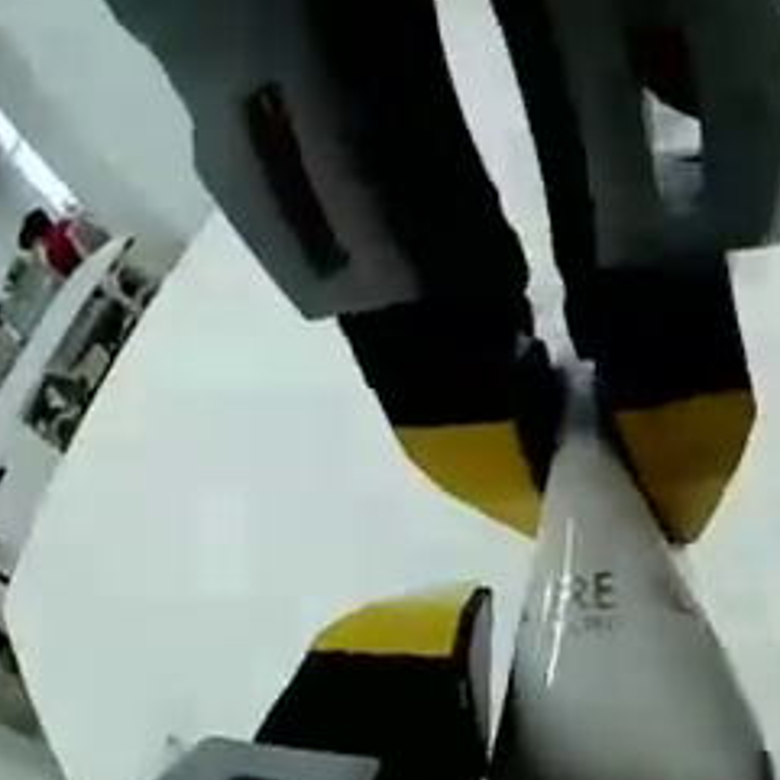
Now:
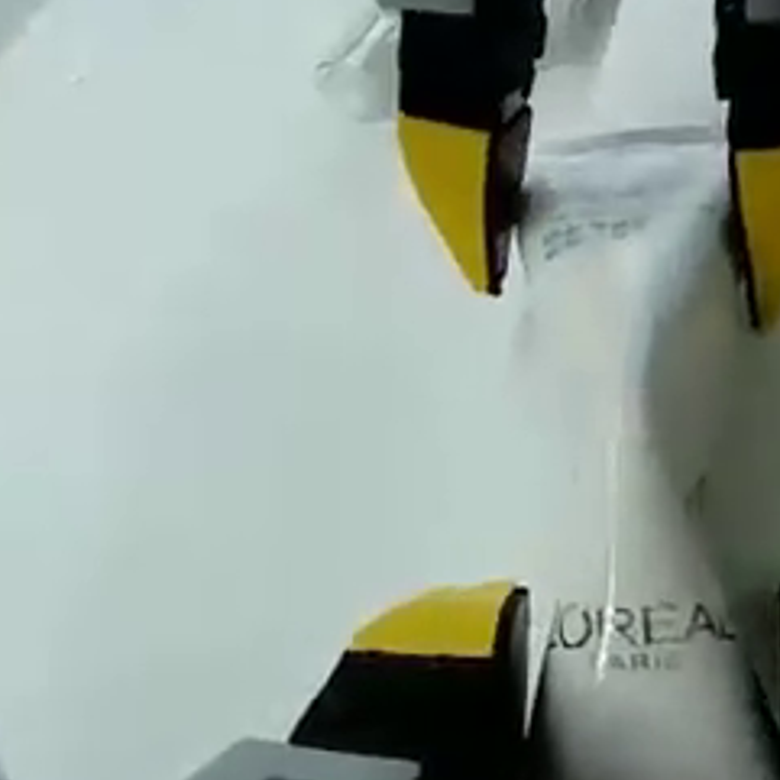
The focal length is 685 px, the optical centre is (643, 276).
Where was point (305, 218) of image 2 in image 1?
hidden
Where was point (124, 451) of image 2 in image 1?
hidden
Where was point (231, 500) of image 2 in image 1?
hidden
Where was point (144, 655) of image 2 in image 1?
hidden
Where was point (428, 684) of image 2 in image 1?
on the gripper
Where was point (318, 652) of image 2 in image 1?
hidden
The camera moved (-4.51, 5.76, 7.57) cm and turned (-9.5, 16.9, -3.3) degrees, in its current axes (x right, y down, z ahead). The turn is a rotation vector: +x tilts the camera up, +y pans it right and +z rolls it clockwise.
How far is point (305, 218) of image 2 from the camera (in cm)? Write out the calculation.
Same point in image 1: hidden, so can't triangulate
Depth by eye ≈ 21.1 cm
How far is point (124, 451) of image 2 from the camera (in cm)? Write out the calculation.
Same point in image 1: hidden, so can't triangulate
Depth by eye ≈ 17.6 cm
